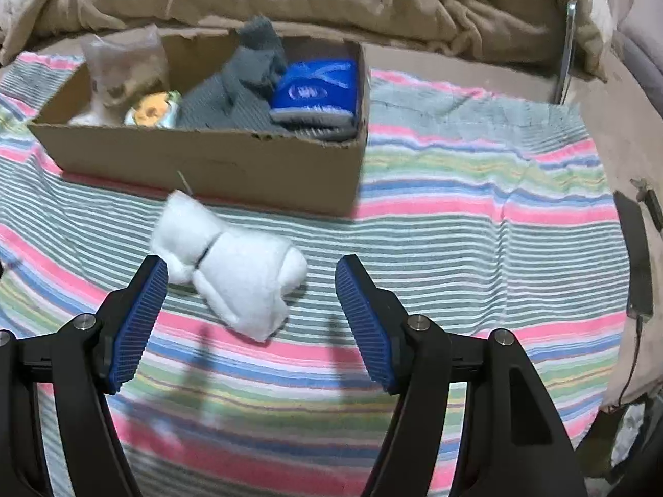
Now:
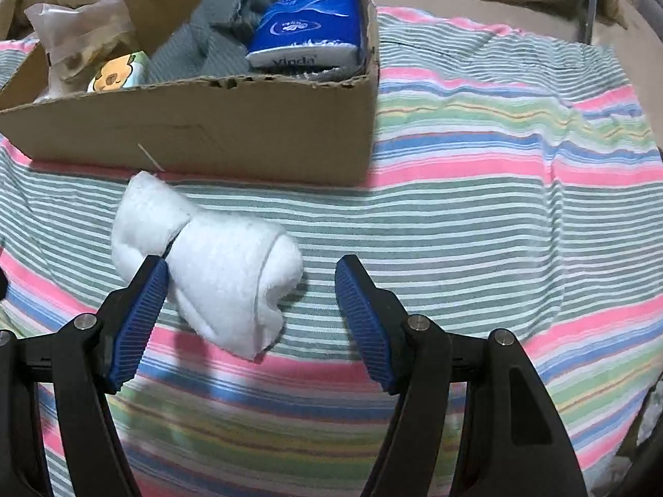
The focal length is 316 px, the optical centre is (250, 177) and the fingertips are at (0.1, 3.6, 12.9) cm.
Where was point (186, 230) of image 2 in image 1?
[220, 240]
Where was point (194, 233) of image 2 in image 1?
[226, 243]
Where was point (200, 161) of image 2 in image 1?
[227, 189]
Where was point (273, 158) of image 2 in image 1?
[284, 191]
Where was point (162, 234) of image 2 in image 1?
[200, 242]
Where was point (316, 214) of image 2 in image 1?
[313, 234]
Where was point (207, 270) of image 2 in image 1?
[236, 270]
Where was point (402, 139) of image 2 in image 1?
[381, 183]
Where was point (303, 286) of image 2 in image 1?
[304, 287]
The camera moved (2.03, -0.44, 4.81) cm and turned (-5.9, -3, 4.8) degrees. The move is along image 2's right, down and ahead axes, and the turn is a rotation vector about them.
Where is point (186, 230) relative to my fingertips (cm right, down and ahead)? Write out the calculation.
Match in image 1: (220, 240)
Lens distortion: small
Without the rotation = (220, 240) rotated by (5.9, 3, -4.8) degrees = (241, 208)
Shift in x = 241 − 186 = 55 px
Pixels from centre = 241 − 250 = -9 px
Depth = (focal length × move right − pixels from centre × move ahead) / shift = (316 × 2.03 − (-9) × 4.81) / 55 = (641.48 − (-43.29)) / 55 = 684.77 / 55 = 12.5 cm
Right of the camera ≈ -2.6 cm
Down from the camera ≈ 2.2 cm
Offset = (right, down, depth) − fingertips = (-2.6, 2.2, 12.5) − (0.1, 3.6, 12.9) = (-2.7, -1.4, -0.4) cm
Between the fingers? maybe
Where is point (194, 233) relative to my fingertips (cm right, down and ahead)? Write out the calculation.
Match in image 1: (226, 243)
Lens distortion: small
Without the rotation = (226, 243) rotated by (5.9, 3, -4.8) degrees = (247, 211)
Shift in x = 247 − 194 = 53 px
Pixels from centre = 247 − 250 = -3 px
Depth = (focal length × move right − pixels from centre × move ahead) / shift = (316 × 2.03 − (-3) × 4.81) / 53 = (641.48 − (-14.43)) / 53 = 655.91 / 53 = 12.4 cm
Right of the camera = (x − centre x) × depth / focal length = (194 − 250) × 12.4 / 316 = -2.2 cm
Down from the camera = (y − centre y) × depth / focal length = (233 − 177) × 12.4 / 316 = 2.2 cm
Offset = (right, down, depth) − fingertips = (-2.2, 2.2, 12.4) − (0.1, 3.6, 12.9) = (-2.3, -1.4, -0.5) cm
Between the fingers? maybe
